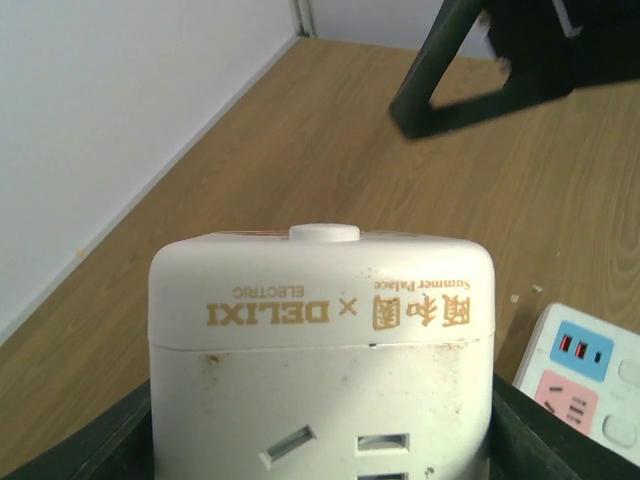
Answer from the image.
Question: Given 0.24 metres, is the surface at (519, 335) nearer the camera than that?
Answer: No

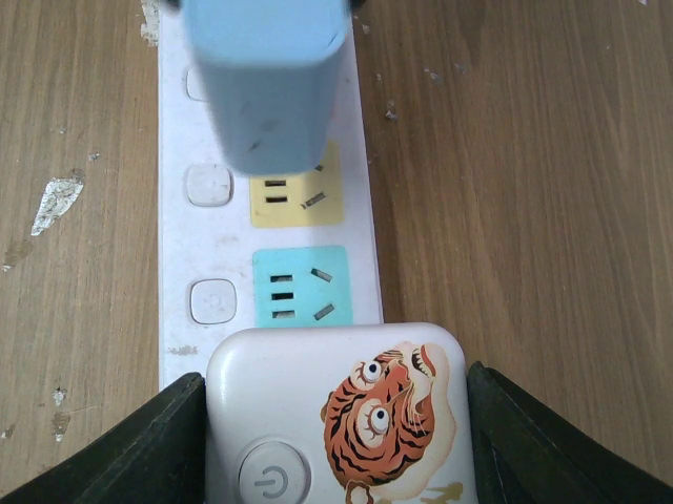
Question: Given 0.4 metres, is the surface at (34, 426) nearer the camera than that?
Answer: Yes

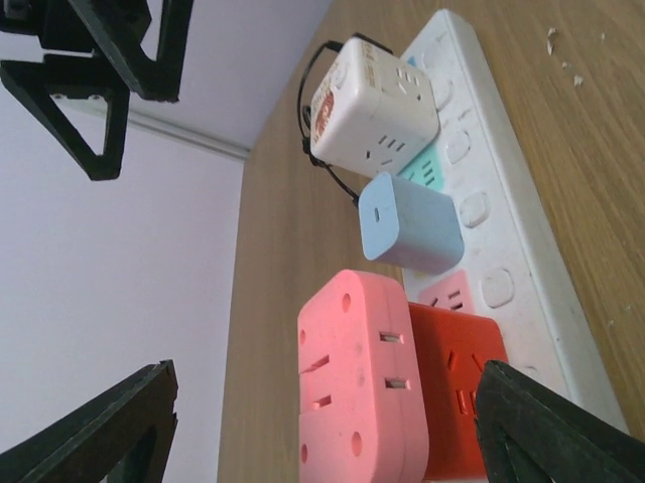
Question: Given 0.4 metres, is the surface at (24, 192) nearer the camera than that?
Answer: No

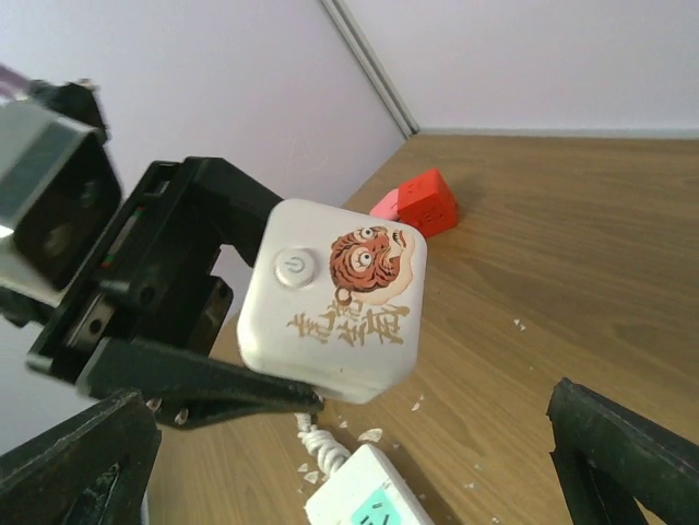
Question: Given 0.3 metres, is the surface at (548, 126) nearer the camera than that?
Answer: No

